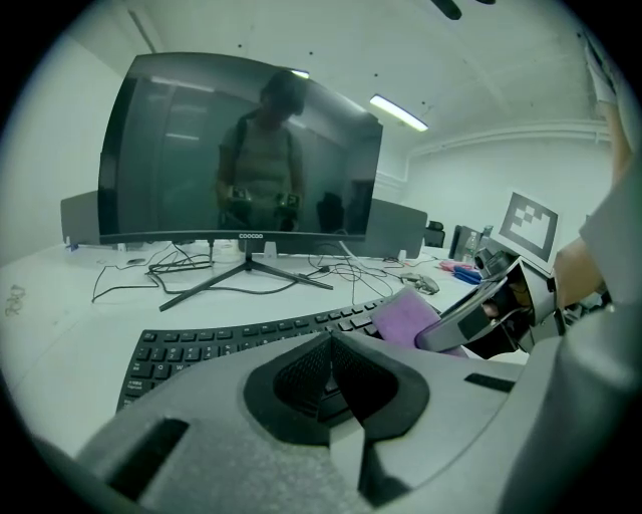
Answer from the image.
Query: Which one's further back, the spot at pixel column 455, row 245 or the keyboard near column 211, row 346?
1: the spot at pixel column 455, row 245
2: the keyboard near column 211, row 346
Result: 1
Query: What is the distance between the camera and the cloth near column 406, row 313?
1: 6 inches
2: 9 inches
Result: 1
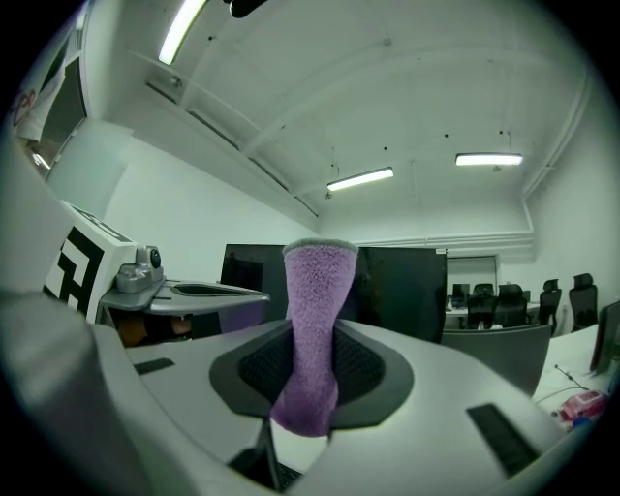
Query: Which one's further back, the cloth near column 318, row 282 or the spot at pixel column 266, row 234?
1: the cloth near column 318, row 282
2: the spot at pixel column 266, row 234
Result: 2
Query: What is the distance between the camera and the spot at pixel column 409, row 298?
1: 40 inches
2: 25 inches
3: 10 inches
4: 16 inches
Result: 3
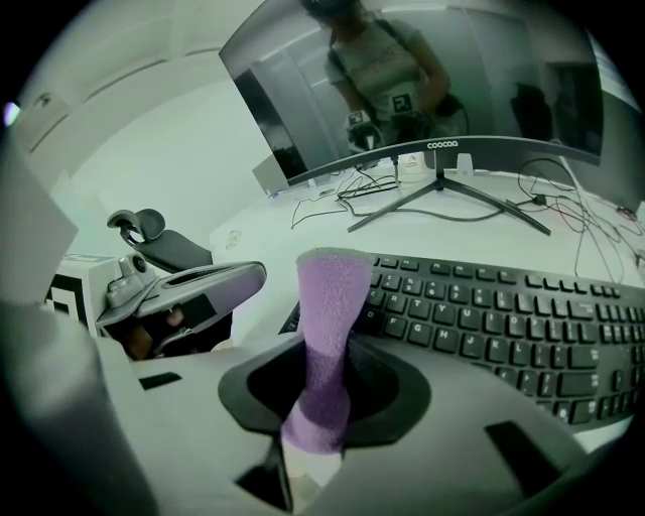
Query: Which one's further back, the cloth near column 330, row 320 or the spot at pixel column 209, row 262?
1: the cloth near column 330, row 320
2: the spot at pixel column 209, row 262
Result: 2
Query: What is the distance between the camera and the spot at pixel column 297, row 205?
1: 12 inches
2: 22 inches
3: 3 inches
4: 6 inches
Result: 2
